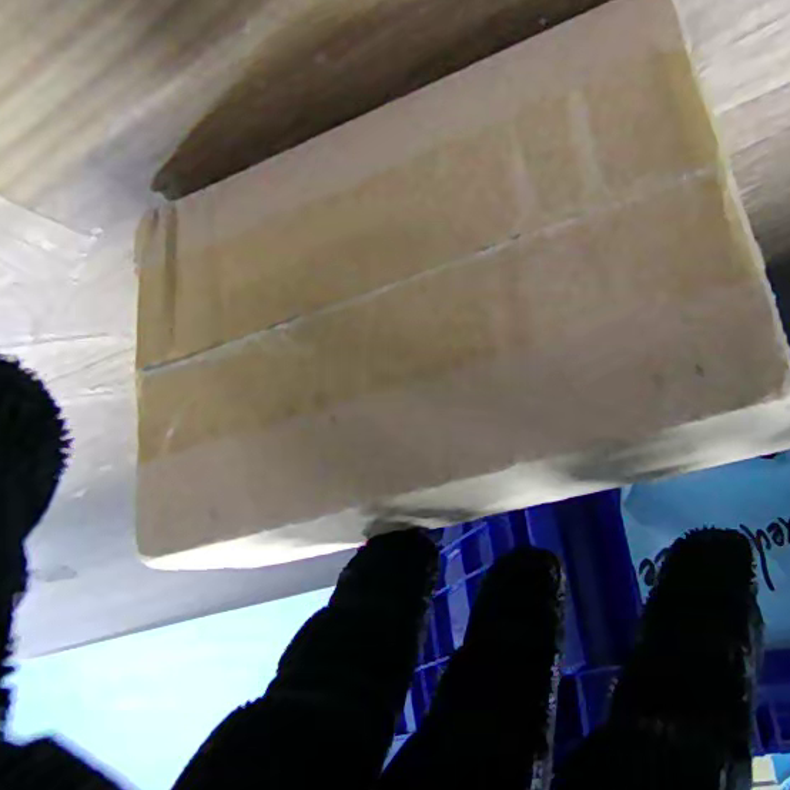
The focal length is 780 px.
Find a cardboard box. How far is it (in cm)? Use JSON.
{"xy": [462, 332], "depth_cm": 12.3}
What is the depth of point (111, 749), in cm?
80.7
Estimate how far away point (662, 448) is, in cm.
11.1
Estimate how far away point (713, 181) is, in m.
0.112
